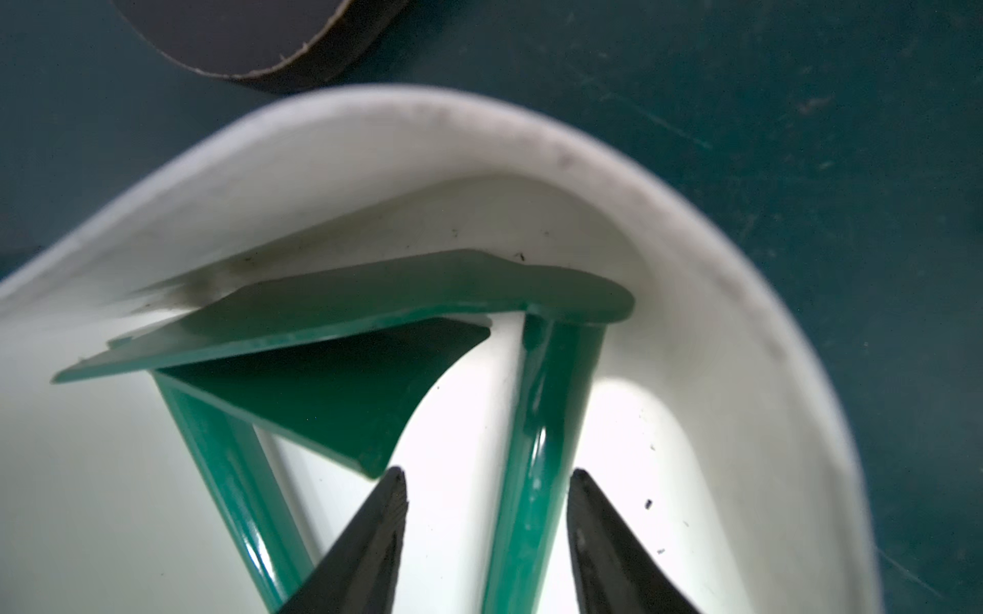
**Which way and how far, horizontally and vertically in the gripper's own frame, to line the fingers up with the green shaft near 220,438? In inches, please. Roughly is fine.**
left: 4, then down: 1

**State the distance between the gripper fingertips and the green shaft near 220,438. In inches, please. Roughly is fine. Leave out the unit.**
5

